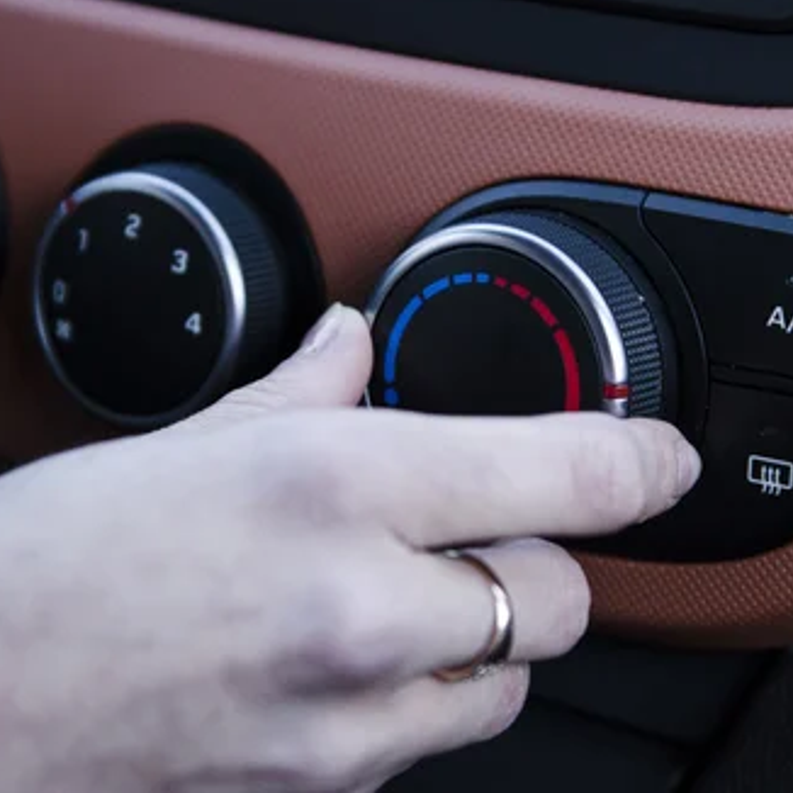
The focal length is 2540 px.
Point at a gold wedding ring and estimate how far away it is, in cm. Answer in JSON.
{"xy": [495, 636], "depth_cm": 40.3}
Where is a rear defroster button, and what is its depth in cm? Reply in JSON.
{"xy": [777, 468], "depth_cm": 45.6}
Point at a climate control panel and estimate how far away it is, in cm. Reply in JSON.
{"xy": [675, 344], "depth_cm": 45.5}
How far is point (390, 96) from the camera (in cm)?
47.9
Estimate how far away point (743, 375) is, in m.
0.453
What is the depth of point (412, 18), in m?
0.478
